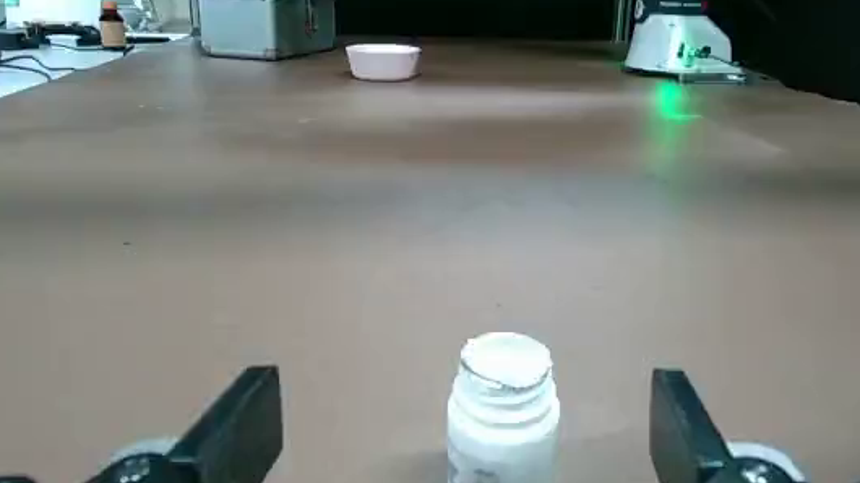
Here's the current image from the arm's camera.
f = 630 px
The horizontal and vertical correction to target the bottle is 0.8 centimetres to the right and 2.5 centimetres down.
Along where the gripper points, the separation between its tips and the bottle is 1.6 centimetres.
